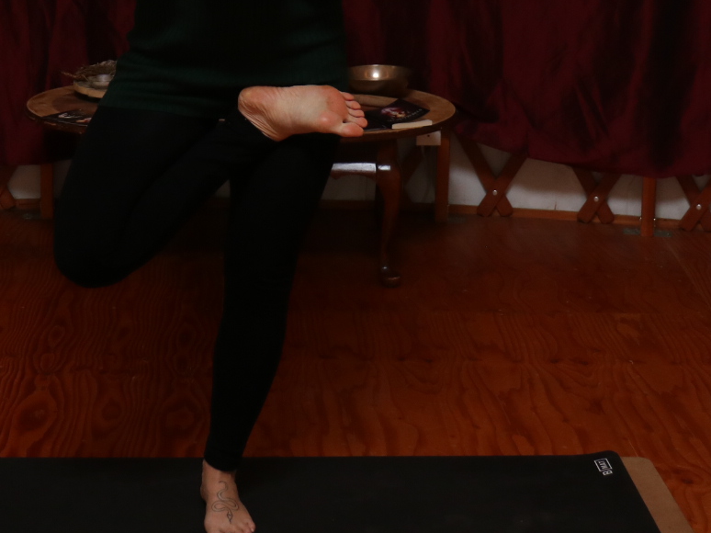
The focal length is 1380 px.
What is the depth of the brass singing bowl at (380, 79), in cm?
330.1
